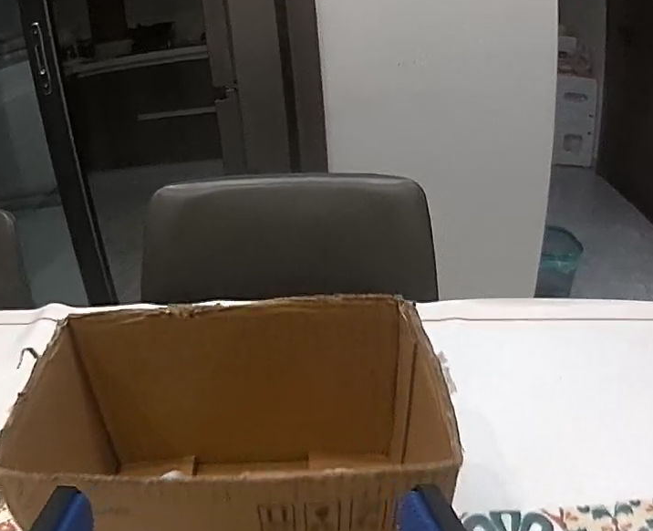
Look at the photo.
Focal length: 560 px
1. Out of the point at <590, 248> and the point at <214, 134>, which one is the farther away?
The point at <214, 134> sits farther back.
2. Out of the point at <190, 296> and the point at <461, 186>, which one is the farther away?
The point at <461, 186> sits farther back.
3. Out of the point at <501, 296> and the point at <482, 36>, which one is the farther away?
The point at <501, 296> sits farther back.
4. What is the distance between the camera and the point at <538, 193>, in feet?
Roughly 4.7 feet.
5. How far would I have to move to get from the point at <461, 186> to the point at <482, 36> in a straight line, in feet?
Estimated: 1.3 feet.
